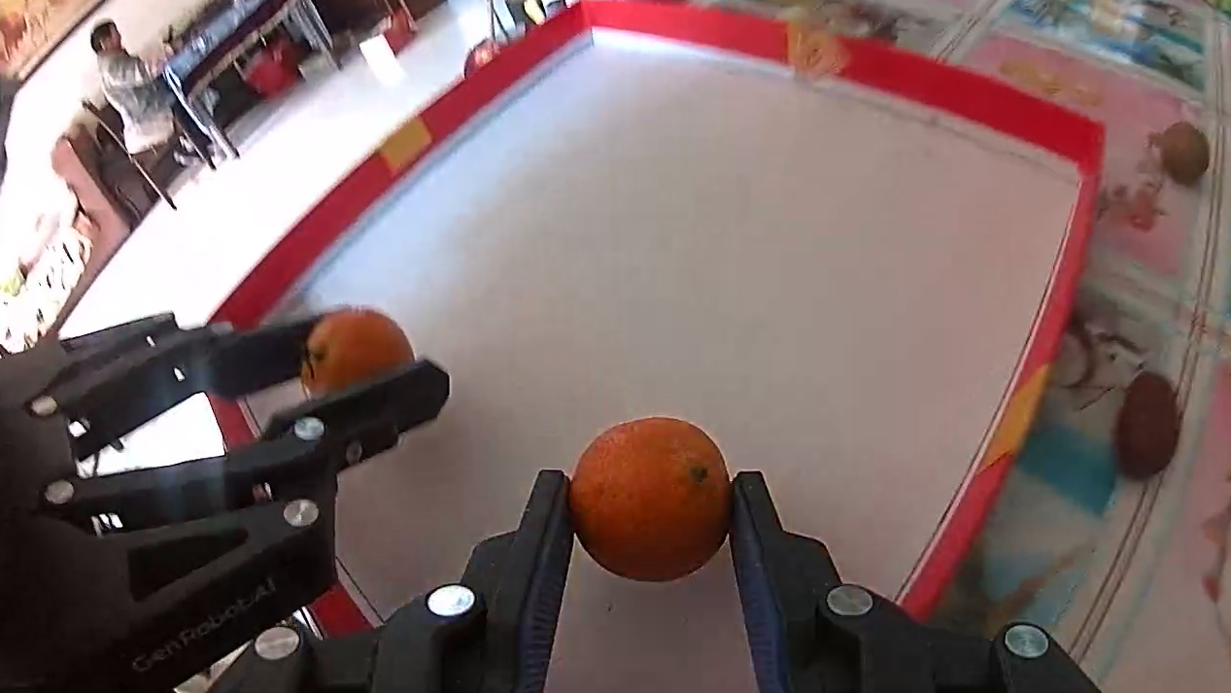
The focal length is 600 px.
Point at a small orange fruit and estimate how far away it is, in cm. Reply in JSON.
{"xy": [648, 484], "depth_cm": 10.7}
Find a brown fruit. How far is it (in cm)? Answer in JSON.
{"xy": [1150, 414], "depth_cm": 11.0}
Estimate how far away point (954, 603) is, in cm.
11.5
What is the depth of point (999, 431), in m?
0.109
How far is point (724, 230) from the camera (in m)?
0.191
